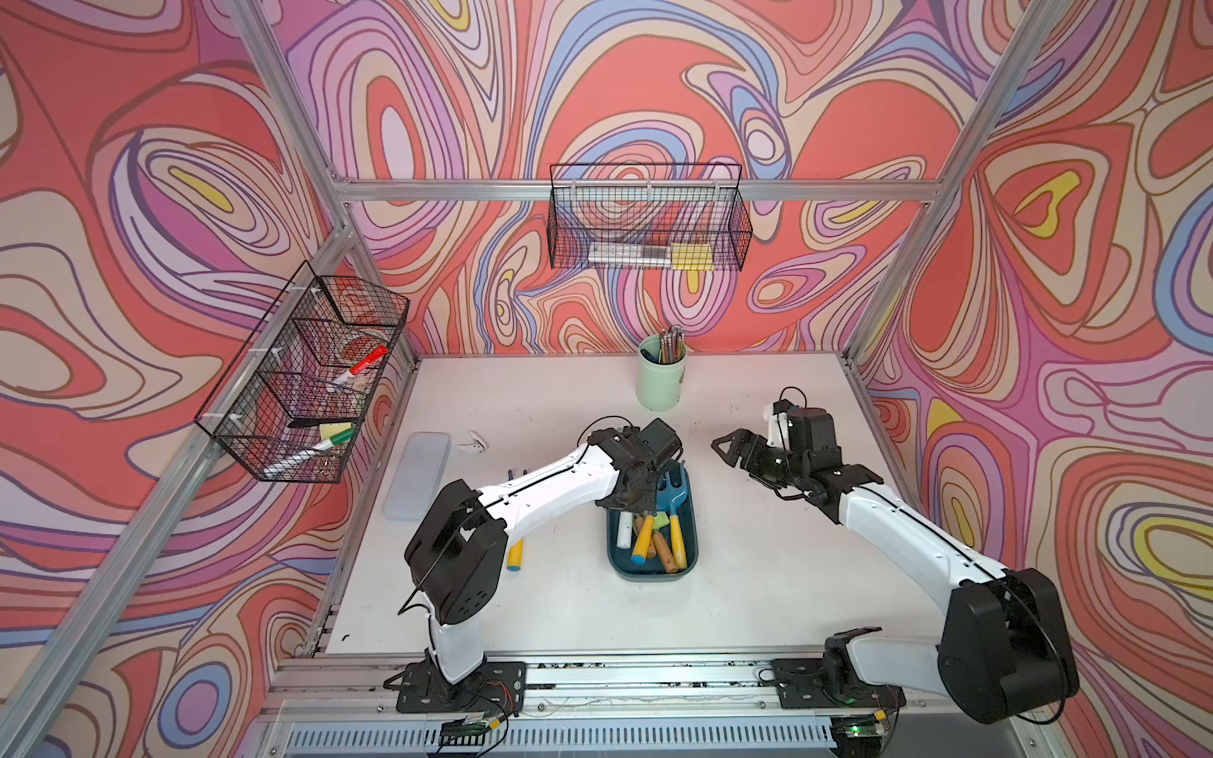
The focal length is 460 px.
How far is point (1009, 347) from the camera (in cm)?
77.5
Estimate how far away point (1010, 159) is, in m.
0.784
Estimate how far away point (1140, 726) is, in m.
0.595
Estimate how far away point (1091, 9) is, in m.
0.649
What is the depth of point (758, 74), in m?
0.798
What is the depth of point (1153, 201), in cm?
57.1
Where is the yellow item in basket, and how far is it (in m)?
(699, 252), 0.926 m
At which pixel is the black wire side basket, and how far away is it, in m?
(288, 409), 0.753 m
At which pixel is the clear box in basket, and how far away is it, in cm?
(616, 256), 83.8 cm
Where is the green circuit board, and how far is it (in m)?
(470, 729), 0.717 m
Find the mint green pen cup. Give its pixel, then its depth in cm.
(661, 358), 106.0 cm
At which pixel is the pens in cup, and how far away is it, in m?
(671, 345), 1.029 m
